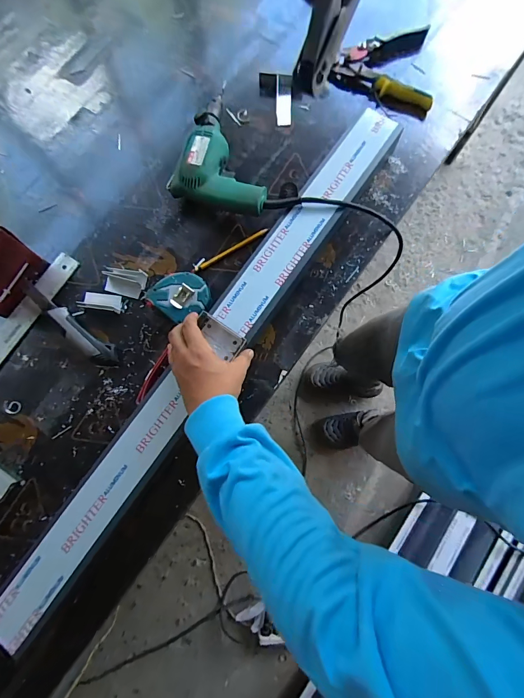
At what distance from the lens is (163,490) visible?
48.7 cm

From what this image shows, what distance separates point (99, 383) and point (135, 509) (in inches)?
7.59

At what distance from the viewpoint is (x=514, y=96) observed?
4.912 ft

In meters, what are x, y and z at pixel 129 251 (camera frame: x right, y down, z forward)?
(-0.222, -0.163, 0.574)

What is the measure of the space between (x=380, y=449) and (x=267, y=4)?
90.4 cm

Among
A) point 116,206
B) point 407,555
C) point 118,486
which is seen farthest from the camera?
point 407,555

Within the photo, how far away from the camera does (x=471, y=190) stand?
4.697ft

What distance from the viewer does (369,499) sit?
1183 mm

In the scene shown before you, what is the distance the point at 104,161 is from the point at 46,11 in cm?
37.2

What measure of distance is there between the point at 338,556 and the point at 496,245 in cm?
152.1

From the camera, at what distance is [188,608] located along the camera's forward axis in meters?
1.145

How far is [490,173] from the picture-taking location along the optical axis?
1.430 m

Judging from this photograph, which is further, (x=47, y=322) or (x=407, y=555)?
(x=407, y=555)

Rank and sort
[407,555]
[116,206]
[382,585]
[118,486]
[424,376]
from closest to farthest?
[382,585] < [424,376] < [118,486] < [116,206] < [407,555]

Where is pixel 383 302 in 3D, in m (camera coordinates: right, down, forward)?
(0.476, -0.183, 1.344)

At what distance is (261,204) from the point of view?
1.725ft

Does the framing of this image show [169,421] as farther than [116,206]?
No

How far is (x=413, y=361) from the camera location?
1.596 feet

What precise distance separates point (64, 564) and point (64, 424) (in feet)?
0.611

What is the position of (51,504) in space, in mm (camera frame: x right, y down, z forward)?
(-301, 223, 493)

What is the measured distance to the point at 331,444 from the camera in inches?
47.78

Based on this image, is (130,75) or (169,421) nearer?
(169,421)

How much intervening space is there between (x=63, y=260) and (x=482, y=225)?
4.920 ft
